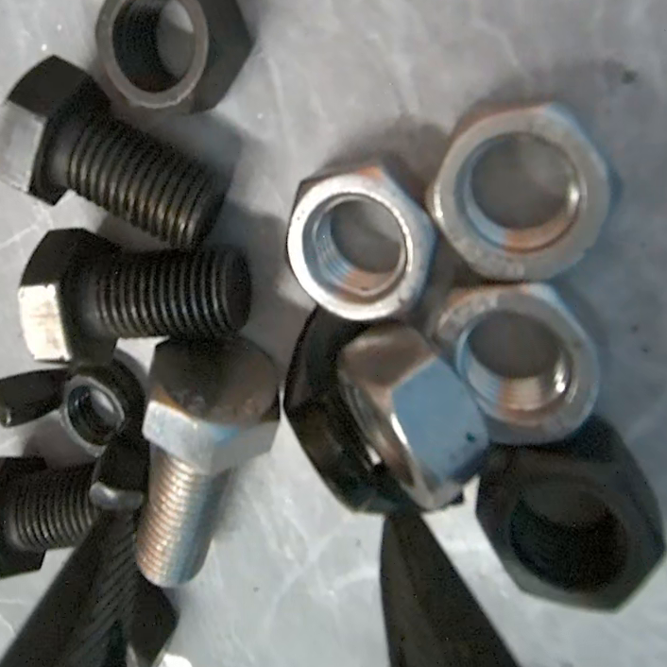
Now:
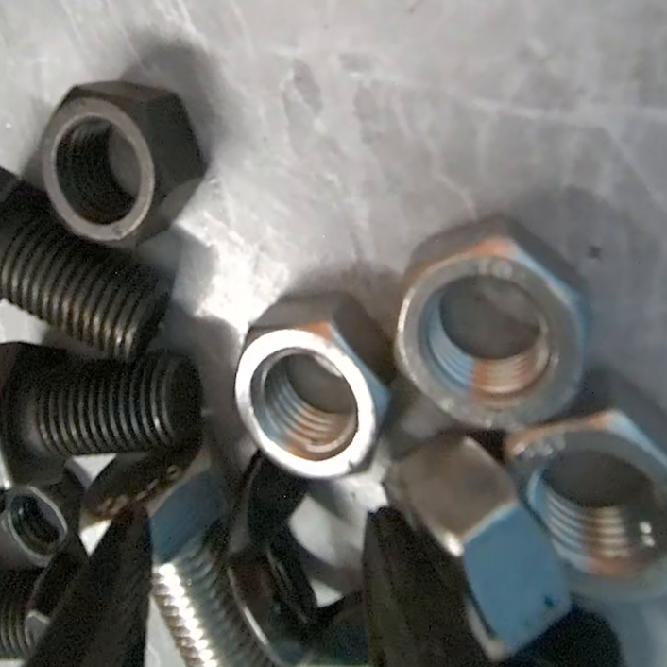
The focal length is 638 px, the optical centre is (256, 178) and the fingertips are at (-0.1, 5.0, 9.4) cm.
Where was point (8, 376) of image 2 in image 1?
[70, 259]
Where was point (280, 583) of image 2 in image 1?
[339, 426]
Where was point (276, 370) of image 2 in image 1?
[326, 223]
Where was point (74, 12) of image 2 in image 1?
out of view
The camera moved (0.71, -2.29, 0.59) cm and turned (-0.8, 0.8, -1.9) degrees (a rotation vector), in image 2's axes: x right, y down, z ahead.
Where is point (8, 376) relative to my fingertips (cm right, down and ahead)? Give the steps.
Match in image 1: (70, 259)
Lens distortion: small
Without the rotation = (70, 259) rotated by (0.8, -0.8, 1.9) degrees = (58, 244)
Shift in y = 244 − 376 = -132 px
Pixels from centre = 244 − 178 = 66 px
Depth = (focal length × move down − pixels from centre × move ahead) ÷ shift = (638 × (-2.29) − 66 × 0.59) ÷ (-132) = (-1461.02 − 38.94) ÷ (-132) = -1499.96 ÷ (-132) = 11.4 cm
Right of the camera ≈ -4.4 cm
Down from the camera ≈ 3.3 cm
Offset = (right, down, depth) − fingertips = (-4.4, 3.3, 11.4) − (-0.1, 5.0, 9.4) = (-4.3, -1.7, 2.0) cm
If I closed now, would that point be between the fingertips? no
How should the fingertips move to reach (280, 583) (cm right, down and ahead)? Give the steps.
Match in image 1: (339, 426)
Lens distortion: small
Without the rotation = (339, 426) rotated by (0.8, -0.8, 1.9) degrees = (321, 418)
Shift in y = 418 − 583 = -165 px
Pixels from centre = 418 − 178 = 240 px
Depth = (focal length × move down − pixels from centre × move ahead) ÷ shift = (638 × (-2.29) − 240 × 0.59) ÷ (-165) = (-1461.02 − 141.6) ÷ (-165) = -1602.62 ÷ (-165) = 9.7 cm
Right of the camera ≈ 0.4 cm
Down from the camera ≈ 5.8 cm
Offset = (right, down, depth) − fingertips = (0.4, 5.8, 9.7) − (-0.1, 5.0, 9.4) = (0.5, 0.8, 0.3) cm
If I closed now, would that point be between the fingertips? yes
